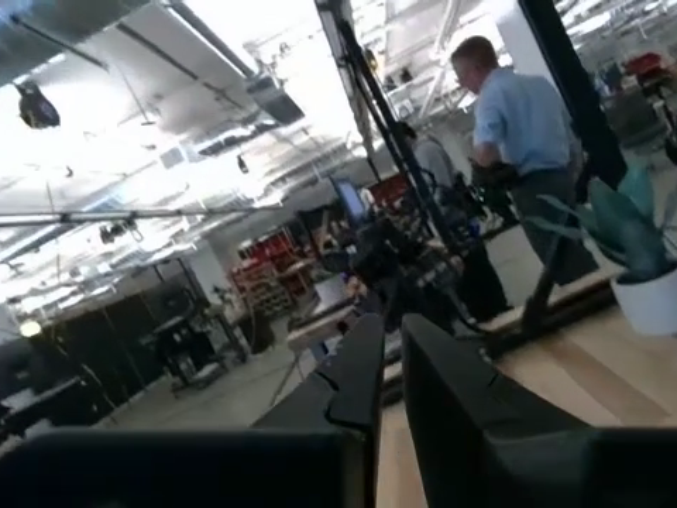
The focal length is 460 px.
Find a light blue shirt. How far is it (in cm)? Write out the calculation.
Position in the image: (521, 117)
Endpoints: (522, 75), (522, 174)
Size in pixels = 174 - 75 = 99 px
Physical size ≈ 42.7 cm
Distance from the camera = focal length · physical size / size in pixels = 460 · 42.7 / 99 = 198.4 cm
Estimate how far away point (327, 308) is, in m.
1.924
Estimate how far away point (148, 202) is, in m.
5.057
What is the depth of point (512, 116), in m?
1.983
